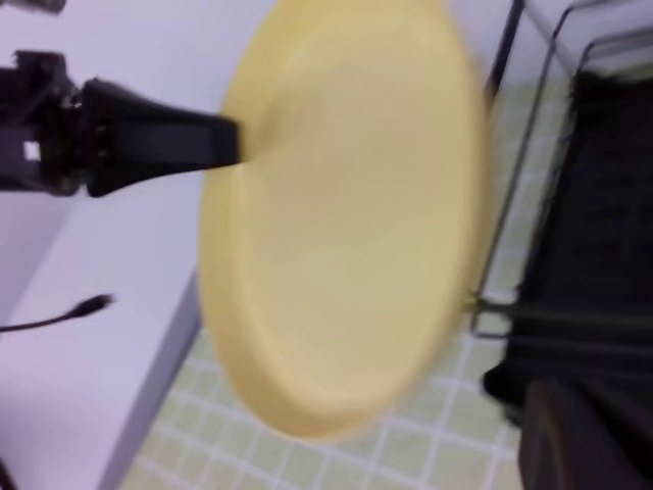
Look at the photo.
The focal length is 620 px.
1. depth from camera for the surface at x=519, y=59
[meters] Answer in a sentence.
Along the camera's viewing axis, the surface at x=519, y=59 is 0.503 m out.
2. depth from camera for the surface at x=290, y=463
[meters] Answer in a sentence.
Along the camera's viewing axis, the surface at x=290, y=463 is 0.418 m out.
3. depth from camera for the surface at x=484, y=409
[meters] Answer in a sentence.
Along the camera's viewing axis, the surface at x=484, y=409 is 0.360 m out.
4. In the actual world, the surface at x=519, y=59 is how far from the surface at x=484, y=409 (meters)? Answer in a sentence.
The surface at x=519, y=59 and the surface at x=484, y=409 sit about 0.294 m from each other.
